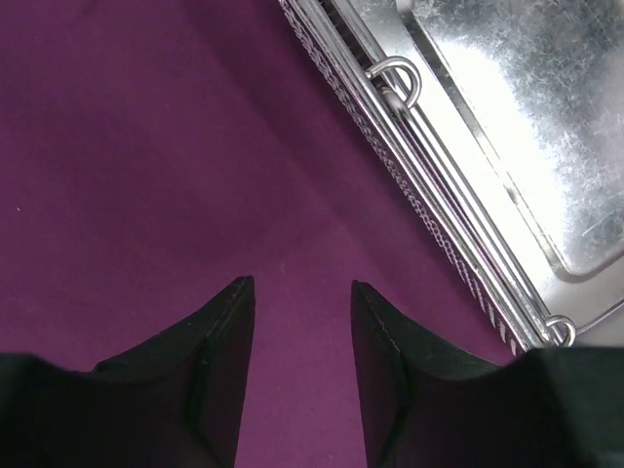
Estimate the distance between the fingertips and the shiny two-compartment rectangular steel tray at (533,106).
13.7 centimeters
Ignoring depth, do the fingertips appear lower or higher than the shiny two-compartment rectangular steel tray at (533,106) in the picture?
lower
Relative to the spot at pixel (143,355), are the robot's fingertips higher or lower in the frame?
higher
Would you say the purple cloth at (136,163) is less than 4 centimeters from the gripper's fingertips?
nope
